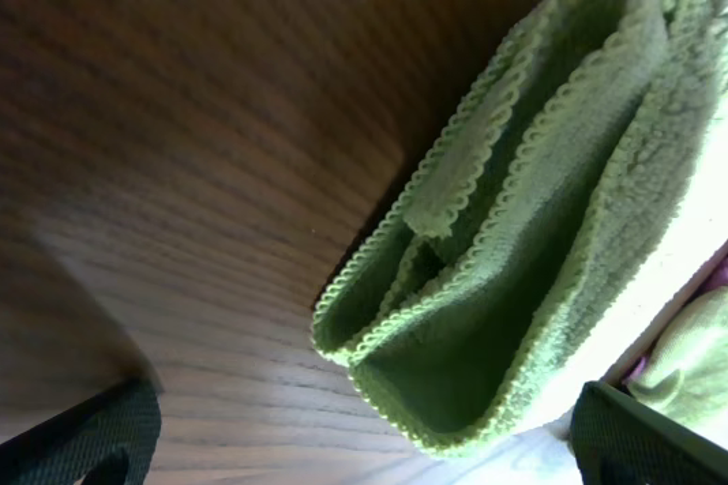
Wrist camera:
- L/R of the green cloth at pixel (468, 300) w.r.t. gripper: Right.
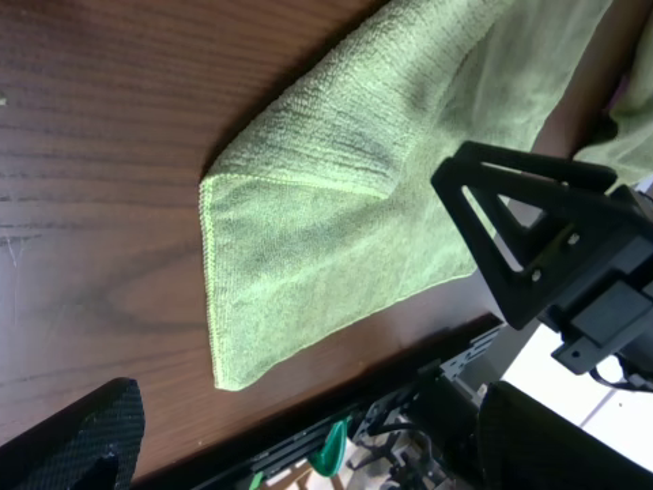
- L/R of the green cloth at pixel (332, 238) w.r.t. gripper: Right.
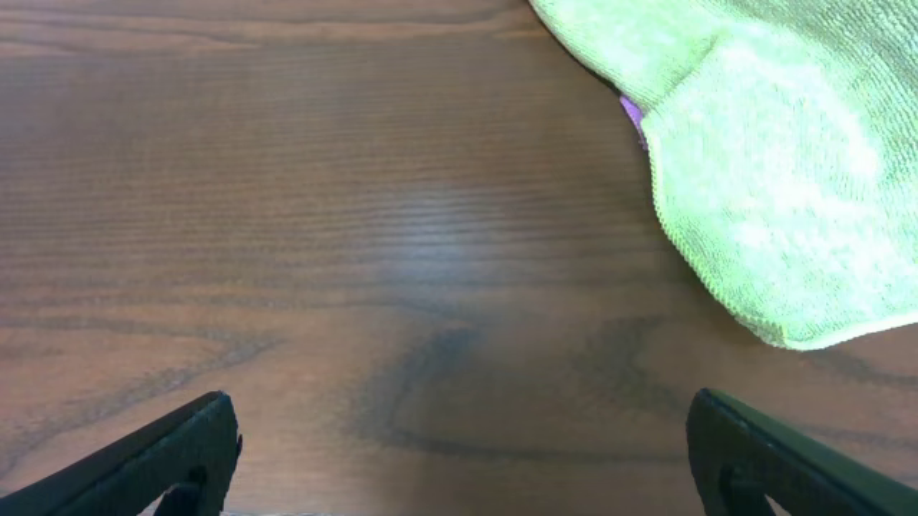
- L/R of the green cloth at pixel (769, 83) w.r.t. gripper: Right.
